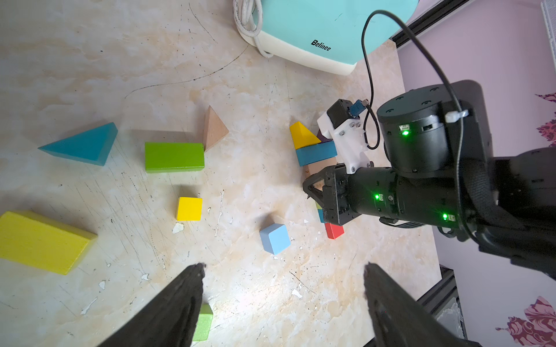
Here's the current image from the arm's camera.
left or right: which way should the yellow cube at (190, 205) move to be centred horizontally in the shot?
Right.
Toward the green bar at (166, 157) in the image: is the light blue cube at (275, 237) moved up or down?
Up.
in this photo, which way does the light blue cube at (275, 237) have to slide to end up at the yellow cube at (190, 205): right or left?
Left.
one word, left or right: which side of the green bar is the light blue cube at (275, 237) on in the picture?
Right.
